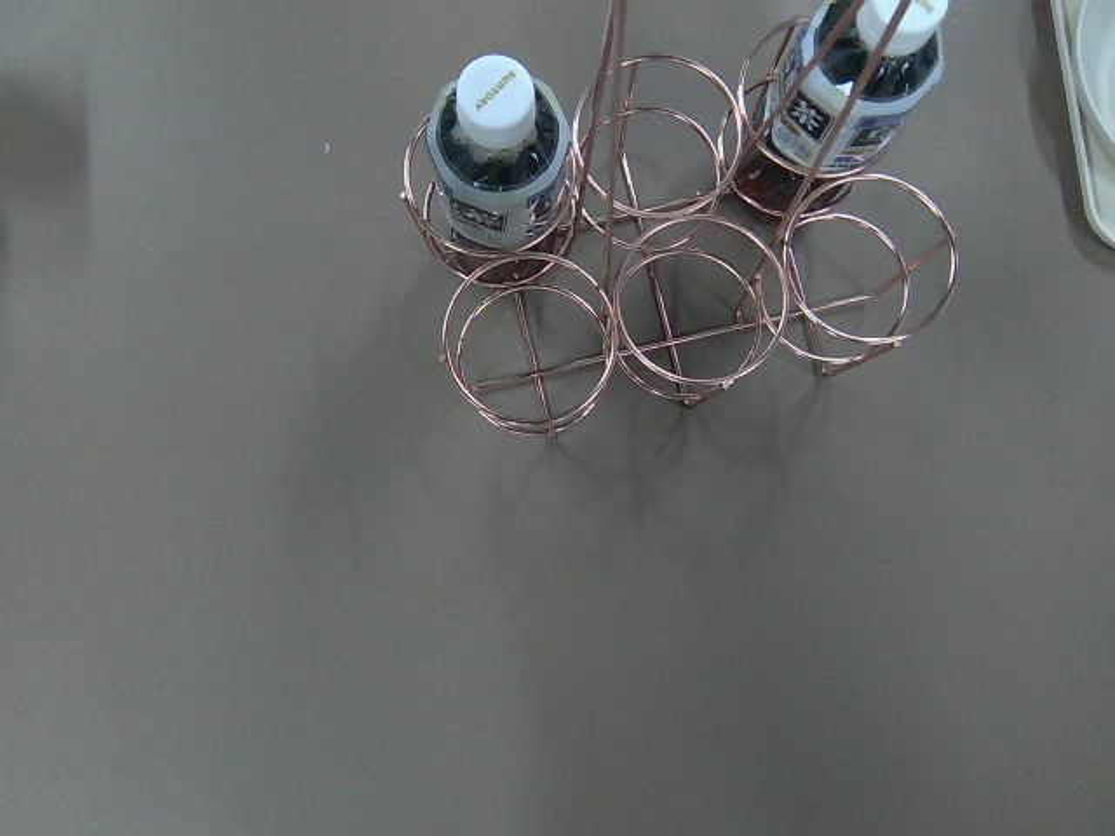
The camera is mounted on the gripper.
From this photo, how wide is the bottle located at column 497, row 134 (m)?

0.06

